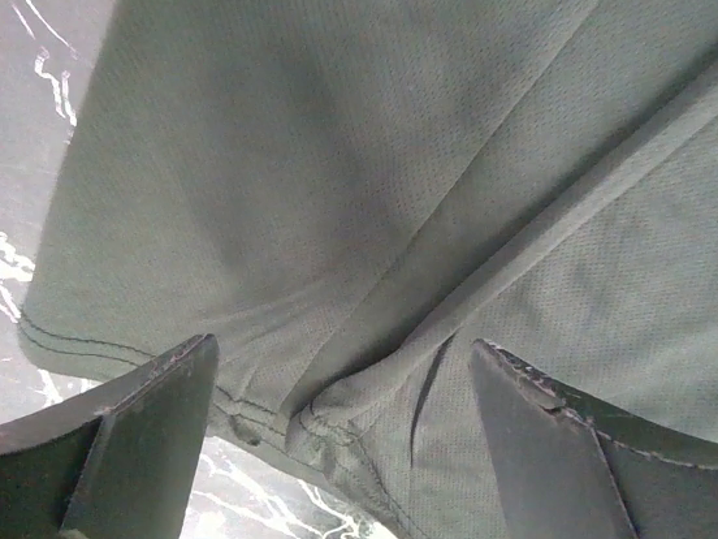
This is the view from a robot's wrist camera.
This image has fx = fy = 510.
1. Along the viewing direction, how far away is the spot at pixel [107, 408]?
Approx. 88 millimeters
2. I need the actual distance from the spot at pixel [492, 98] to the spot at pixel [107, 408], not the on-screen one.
Approx. 117 millimeters
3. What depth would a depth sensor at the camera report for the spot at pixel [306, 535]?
Approx. 238 millimeters
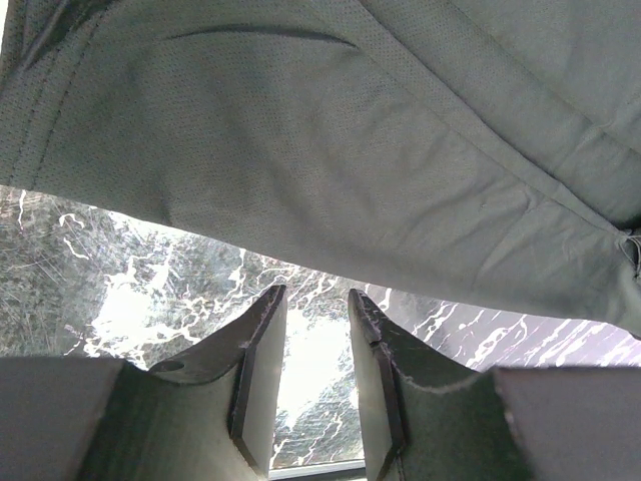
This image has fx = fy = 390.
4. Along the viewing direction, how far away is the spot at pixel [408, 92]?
Approx. 174 millimeters
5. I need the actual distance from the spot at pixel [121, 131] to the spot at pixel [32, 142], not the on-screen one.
Approx. 27 millimeters
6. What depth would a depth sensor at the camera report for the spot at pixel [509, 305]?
Approx. 329 millimeters
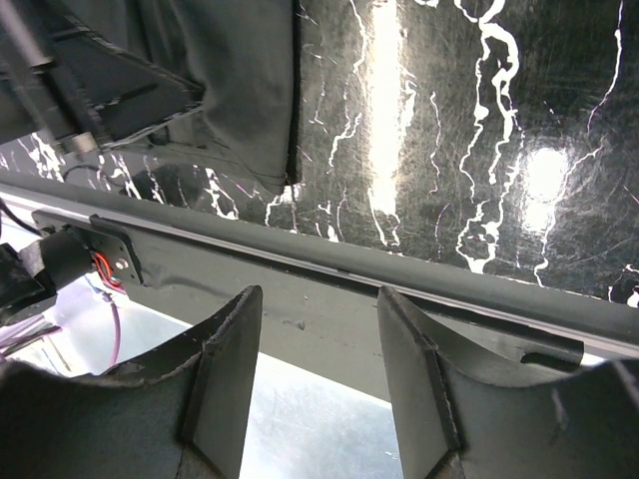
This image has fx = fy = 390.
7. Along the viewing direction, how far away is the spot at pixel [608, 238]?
Approx. 206 millimeters
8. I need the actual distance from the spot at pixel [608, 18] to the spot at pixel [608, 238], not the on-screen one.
Approx. 106 millimeters
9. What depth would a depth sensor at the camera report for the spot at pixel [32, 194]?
Approx. 527 millimeters
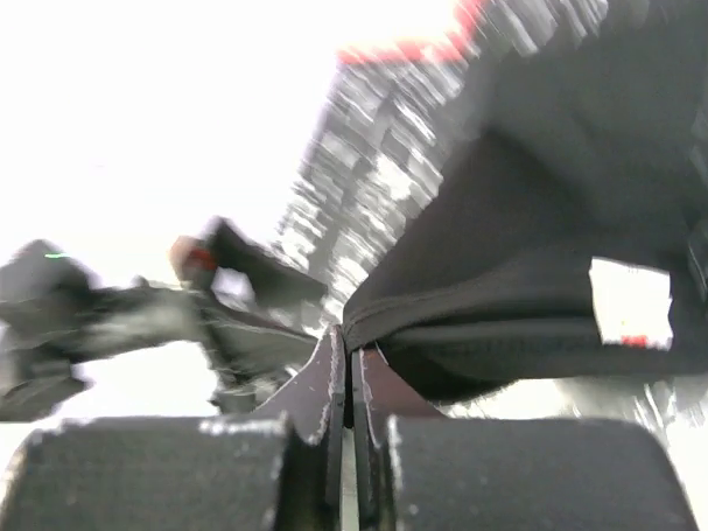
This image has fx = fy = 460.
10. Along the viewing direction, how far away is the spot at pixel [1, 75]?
Approx. 559 millimeters
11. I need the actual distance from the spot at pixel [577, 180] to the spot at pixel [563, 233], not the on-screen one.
Approx. 64 millimeters
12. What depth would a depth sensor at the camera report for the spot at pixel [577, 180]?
Approx. 397 millimeters
